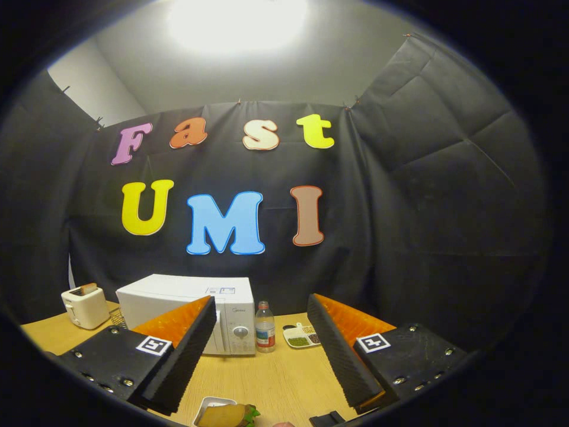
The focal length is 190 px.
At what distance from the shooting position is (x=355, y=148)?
0.934 metres

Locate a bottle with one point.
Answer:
(265, 327)

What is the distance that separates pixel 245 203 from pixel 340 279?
0.586 metres

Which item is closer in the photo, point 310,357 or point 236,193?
point 310,357

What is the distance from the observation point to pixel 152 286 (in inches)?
18.32

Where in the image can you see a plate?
(204, 407)

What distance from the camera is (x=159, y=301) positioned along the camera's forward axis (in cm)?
38.2

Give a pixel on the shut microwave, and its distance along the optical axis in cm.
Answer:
(239,315), 41.9 cm

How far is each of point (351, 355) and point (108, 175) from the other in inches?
52.75

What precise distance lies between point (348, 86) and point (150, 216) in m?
2.390

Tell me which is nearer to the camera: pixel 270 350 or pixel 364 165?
pixel 270 350

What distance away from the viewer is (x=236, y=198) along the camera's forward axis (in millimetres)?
847

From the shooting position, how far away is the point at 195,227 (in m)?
0.800

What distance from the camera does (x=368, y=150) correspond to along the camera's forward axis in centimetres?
87.4

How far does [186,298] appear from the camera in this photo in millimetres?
415

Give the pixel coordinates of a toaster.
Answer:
(84,306)

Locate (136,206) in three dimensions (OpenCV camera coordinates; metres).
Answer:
(-0.745, -0.053, 0.779)

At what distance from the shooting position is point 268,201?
860 mm

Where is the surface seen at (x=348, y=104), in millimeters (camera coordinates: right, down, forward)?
(452, -846, 1066)

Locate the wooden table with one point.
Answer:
(269, 380)

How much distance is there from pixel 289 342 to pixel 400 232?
24.36 inches

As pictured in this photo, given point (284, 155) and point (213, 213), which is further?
point (284, 155)
